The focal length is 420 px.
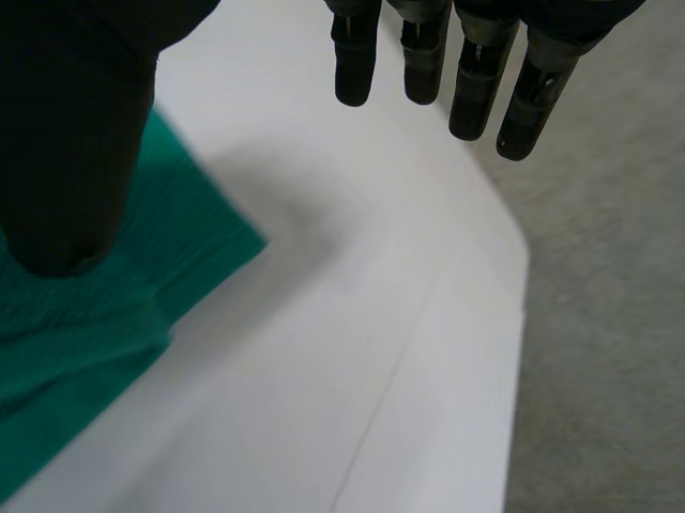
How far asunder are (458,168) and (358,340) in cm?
30.9

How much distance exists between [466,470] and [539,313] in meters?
0.453

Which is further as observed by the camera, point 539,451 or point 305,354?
point 539,451

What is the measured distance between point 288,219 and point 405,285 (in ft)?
0.339

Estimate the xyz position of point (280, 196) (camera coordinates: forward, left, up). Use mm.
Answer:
(242, 33, 33)

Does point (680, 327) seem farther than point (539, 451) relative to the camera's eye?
No

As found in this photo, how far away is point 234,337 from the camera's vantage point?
0.603 feet

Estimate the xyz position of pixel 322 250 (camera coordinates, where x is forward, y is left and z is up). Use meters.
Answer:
(0.249, 0.009, 0.001)

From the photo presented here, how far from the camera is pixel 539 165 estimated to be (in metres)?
0.551

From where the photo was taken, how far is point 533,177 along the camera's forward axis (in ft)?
1.844

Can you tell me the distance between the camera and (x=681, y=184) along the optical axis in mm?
494

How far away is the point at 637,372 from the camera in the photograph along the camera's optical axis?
63.0cm

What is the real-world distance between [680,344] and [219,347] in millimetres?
672

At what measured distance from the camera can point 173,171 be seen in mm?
193

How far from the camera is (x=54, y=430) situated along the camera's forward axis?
128 mm

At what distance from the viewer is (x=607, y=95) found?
0.483 meters
